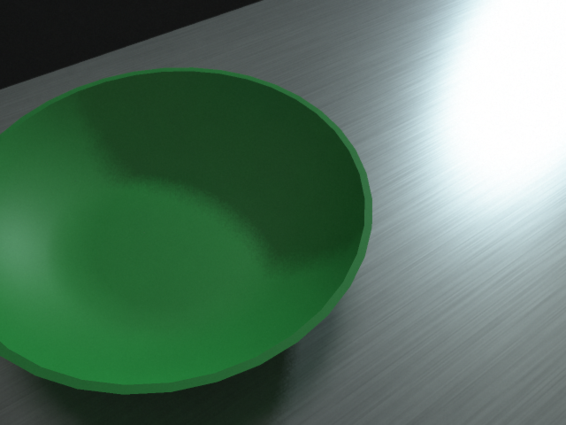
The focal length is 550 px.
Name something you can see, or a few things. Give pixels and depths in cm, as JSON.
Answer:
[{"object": "bowl", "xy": [172, 229], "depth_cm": 24.3}]

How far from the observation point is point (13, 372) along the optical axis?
8.05 inches

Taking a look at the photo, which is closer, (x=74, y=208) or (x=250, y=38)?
(x=74, y=208)

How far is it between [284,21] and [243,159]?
136mm

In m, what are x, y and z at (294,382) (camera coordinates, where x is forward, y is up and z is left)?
(0.205, -0.063, -0.004)

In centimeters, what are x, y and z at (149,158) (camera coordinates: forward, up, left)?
(26.8, 2.6, 6.5)

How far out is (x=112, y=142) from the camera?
0.265m

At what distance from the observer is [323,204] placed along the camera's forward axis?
0.783 feet

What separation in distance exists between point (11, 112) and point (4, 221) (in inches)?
3.78

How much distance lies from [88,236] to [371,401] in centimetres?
13.6

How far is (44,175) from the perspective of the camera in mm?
246

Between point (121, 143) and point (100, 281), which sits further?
point (121, 143)

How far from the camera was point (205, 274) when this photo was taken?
0.229m

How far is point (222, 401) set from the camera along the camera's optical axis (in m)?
0.199

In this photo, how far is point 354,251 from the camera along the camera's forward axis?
205 millimetres

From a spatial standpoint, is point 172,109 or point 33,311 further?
point 172,109

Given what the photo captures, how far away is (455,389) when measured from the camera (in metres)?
0.205

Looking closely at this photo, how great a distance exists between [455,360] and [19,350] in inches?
6.13
